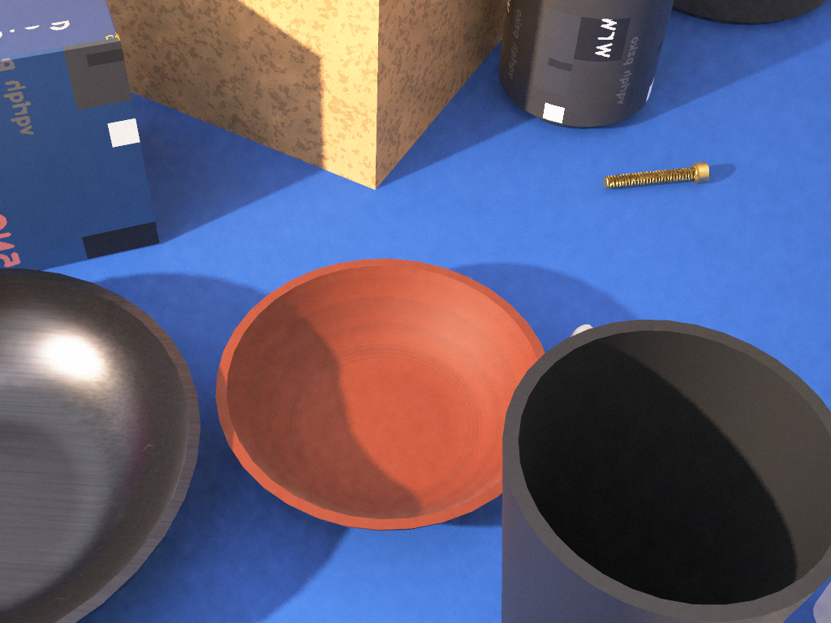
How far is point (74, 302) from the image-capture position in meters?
0.322

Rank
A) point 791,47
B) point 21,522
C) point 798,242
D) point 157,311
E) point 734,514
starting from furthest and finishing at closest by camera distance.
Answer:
point 791,47 → point 798,242 → point 157,311 → point 21,522 → point 734,514

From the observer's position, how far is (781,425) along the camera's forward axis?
223 mm

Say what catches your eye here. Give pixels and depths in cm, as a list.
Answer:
- bowl (375, 393): 33.1 cm

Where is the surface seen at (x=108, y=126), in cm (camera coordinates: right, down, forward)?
(-9.3, -5.6, 33.0)

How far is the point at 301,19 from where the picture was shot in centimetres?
35.8

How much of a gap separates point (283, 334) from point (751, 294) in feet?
0.525

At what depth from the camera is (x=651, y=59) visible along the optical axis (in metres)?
0.405

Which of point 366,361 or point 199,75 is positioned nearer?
point 366,361

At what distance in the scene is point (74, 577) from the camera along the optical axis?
0.933 feet

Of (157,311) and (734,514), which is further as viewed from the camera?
(157,311)

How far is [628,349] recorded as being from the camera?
228mm

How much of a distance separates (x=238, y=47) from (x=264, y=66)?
0.037 feet

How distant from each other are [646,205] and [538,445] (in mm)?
187

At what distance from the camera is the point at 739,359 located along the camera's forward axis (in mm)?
224

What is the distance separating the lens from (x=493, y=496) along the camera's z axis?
284mm

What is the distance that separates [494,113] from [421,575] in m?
0.201

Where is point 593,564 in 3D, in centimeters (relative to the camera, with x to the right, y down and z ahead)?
(4.6, 6.6, 28.3)
